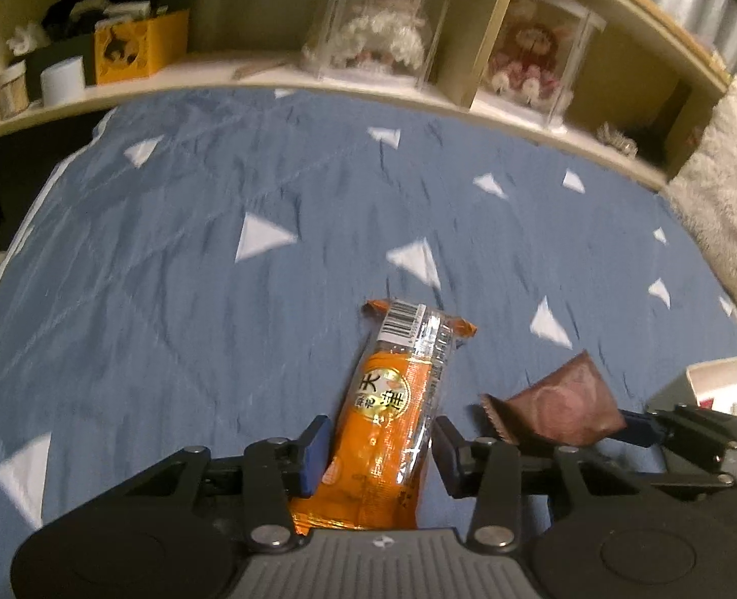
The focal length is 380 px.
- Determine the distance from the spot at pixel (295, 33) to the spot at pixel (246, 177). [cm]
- Roughly 49.0 centimetres in a straight line.
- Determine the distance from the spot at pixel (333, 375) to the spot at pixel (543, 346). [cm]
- Roughly 14.4 centimetres in a straight line.
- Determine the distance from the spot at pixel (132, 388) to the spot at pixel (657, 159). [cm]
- Roughly 103.5 centimetres in a straight line.
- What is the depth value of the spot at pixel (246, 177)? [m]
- Approximately 0.255 metres.
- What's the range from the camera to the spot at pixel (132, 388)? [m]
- That's 0.146 metres.
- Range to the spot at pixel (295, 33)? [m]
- About 0.548 metres.
